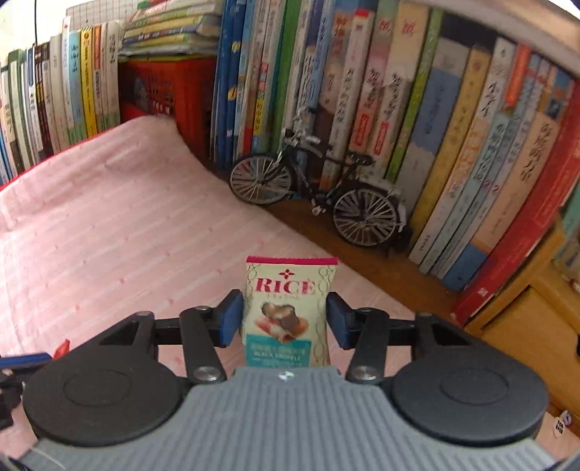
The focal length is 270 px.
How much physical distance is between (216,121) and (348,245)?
20.6cm

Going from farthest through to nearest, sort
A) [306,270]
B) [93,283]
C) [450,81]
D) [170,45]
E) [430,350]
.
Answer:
[170,45]
[93,283]
[450,81]
[306,270]
[430,350]

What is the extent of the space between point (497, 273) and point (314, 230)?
0.179 m

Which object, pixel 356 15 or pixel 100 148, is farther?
pixel 100 148

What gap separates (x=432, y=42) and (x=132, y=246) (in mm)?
312

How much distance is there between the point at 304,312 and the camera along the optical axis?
0.396 ft

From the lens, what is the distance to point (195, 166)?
0.319 m

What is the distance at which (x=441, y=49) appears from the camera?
149 millimetres

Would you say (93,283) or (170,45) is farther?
(170,45)

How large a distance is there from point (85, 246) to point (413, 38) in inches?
13.60

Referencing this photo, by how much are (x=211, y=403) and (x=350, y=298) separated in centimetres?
18.5

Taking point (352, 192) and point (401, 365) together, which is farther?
point (352, 192)

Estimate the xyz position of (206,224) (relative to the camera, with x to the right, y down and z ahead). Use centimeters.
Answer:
(-7.9, -0.6, 25.8)

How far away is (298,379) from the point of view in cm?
5.5

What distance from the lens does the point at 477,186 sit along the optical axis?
17.9cm

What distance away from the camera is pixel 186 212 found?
10.53 inches

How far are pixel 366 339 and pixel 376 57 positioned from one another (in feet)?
0.695

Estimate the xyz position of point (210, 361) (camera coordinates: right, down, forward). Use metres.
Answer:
(-0.019, 0.033, 0.061)

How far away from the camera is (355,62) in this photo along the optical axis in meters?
0.192

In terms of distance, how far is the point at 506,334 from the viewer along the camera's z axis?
164 millimetres

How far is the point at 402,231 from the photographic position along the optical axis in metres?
0.249

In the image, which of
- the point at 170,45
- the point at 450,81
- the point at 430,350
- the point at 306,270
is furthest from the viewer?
the point at 170,45

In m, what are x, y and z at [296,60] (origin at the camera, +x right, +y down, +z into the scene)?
(0.009, -0.161, 0.218)
